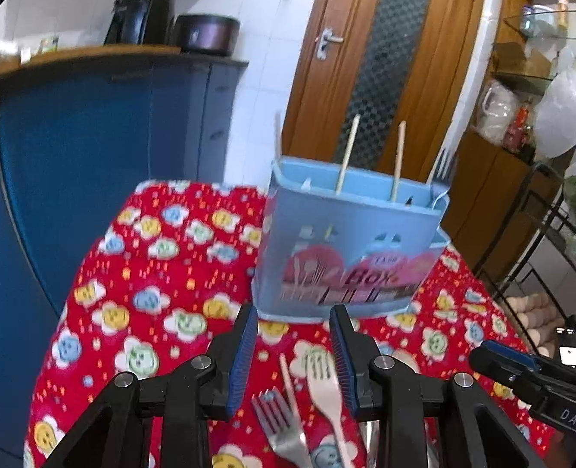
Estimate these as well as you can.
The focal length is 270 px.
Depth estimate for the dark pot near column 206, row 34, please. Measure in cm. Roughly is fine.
roughly 86 centimetres

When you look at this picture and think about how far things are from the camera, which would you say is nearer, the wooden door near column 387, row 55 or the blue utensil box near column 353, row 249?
the blue utensil box

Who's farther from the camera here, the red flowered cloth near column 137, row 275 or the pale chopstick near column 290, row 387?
the red flowered cloth

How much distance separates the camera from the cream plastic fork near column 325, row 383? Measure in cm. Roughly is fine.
roughly 19 centimetres

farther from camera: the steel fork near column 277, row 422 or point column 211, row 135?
point column 211, row 135

